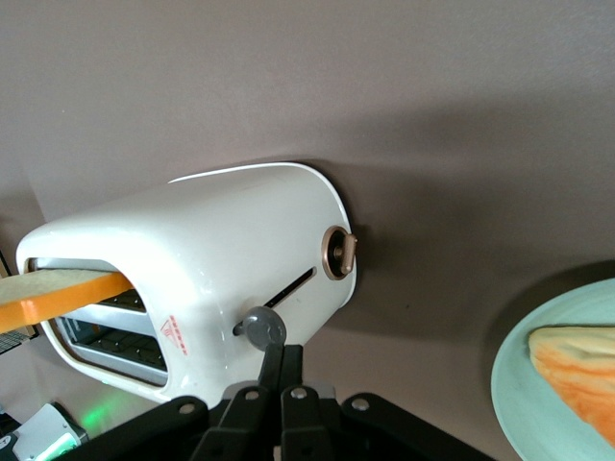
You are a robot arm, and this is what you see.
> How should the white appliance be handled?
Press its lever gently along the slot and keep clear of the openings, which may be hot.
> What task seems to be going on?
Toasting bread
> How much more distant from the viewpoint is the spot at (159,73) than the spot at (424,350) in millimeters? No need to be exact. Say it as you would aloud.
fifty-one millimetres
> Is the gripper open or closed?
The gripper looks closed, or nearly so, with its black fingers close together by the grey knob.
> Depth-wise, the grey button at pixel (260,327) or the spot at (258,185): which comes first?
the grey button at pixel (260,327)
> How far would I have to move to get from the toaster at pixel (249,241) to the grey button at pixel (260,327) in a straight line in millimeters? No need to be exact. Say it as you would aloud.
fifty-two millimetres
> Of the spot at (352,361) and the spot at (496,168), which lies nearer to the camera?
the spot at (496,168)
